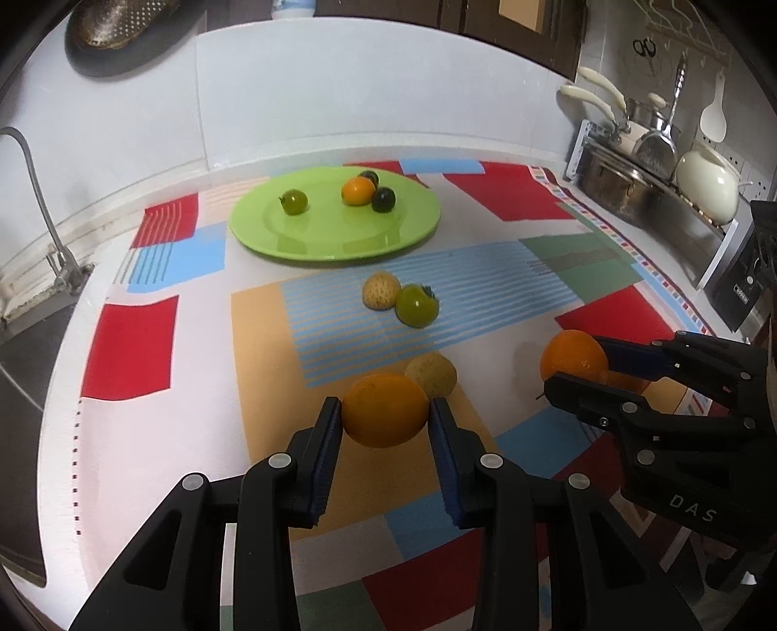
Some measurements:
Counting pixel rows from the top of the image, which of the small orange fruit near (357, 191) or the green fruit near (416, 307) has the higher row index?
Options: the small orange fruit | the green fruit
the green fruit
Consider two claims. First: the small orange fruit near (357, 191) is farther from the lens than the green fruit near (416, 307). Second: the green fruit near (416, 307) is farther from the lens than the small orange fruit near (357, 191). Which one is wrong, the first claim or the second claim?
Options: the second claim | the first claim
the second claim
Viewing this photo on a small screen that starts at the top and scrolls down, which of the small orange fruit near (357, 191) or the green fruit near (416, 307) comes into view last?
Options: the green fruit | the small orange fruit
the green fruit
